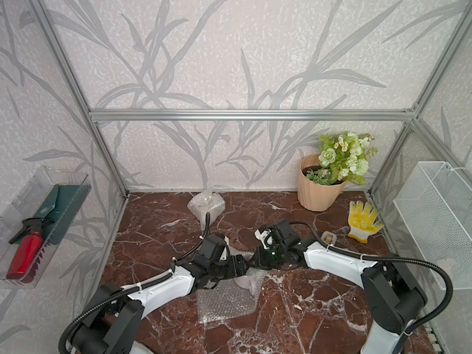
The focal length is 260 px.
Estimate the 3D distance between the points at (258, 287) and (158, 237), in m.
0.47
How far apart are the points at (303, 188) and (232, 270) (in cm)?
49.3
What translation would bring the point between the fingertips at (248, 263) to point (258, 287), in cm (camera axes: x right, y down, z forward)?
3.1, 6.5, -5.1
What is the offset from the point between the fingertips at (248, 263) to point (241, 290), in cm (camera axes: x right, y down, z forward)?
-2.3, 9.7, 1.8
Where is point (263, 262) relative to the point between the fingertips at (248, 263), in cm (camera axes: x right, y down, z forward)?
4.3, -2.1, -9.4
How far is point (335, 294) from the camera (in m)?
0.92
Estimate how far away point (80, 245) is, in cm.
95.2
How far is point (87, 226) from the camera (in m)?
1.00
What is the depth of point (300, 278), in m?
0.95
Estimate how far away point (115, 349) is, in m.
0.43
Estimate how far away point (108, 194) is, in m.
1.15
